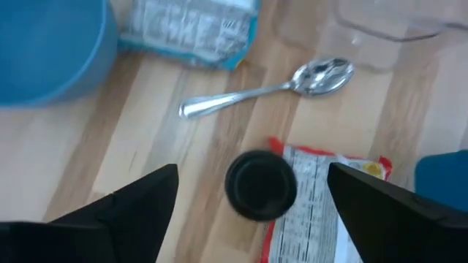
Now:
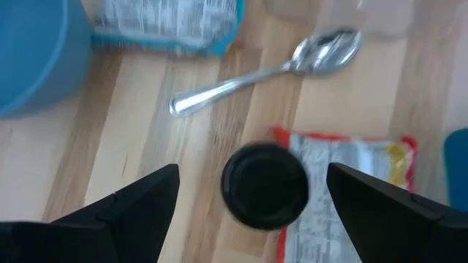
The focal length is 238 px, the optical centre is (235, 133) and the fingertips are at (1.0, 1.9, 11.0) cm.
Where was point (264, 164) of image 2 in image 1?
[261, 169]
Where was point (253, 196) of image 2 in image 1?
[250, 194]
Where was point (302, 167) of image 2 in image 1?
[293, 175]
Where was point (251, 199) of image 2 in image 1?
[248, 196]
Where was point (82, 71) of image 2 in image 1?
[106, 72]
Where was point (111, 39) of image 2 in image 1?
[134, 46]
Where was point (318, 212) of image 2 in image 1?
[301, 215]
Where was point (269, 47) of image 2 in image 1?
[273, 67]
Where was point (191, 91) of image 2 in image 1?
[200, 98]
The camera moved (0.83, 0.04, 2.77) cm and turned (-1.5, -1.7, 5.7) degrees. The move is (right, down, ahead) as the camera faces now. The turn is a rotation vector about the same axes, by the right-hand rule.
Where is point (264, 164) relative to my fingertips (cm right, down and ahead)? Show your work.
Same point in image 1: (261, 169)
Lens distortion: small
With the camera's turn undone = (261, 169) rotated by (1.5, 1.7, -5.7) degrees = (271, 160)
Disparity in x = 271 - 264 = 7 px, too small to triangulate
Depth ≈ 12.1 cm
Right of the camera = (x - centre x) · depth / focal length = (264 - 235) · 12.1 / 238 = 1.5 cm
Down from the camera = (y - centre y) · depth / focal length = (164 - 133) · 12.1 / 238 = 1.6 cm
Offset = (right, down, depth) - fingertips = (1.5, 1.6, 12.1) - (1.0, 1.9, 11.0) = (0.5, -0.3, 1.1) cm
Is that point where the fingertips would close? maybe
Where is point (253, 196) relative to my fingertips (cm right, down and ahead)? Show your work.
Same point in image 1: (250, 194)
Lens distortion: small
With the camera's turn undone = (250, 194) rotated by (1.5, 1.7, -5.7) degrees = (263, 185)
Disparity in y = 185 - 196 = -11 px
Pixels from centre = 185 - 133 = 52 px
Depth = (focal length · move down - pixels from centre · move ahead) / disparity = (238 · 0.04 - 52 · 2.77) / (-11) = (9.52 - 144.04) / (-11) = -134.52 / (-11) = 12.2 cm
Right of the camera = (x - centre x) · depth / focal length = (253 - 235) · 12.2 / 238 = 0.9 cm
Down from the camera = (y - centre y) · depth / focal length = (196 - 133) · 12.2 / 238 = 3.2 cm
Offset = (right, down, depth) - fingertips = (0.9, 3.2, 12.2) - (1.0, 1.9, 11.0) = (-0.1, 1.3, 1.2) cm
Is that point where the fingertips would close? maybe
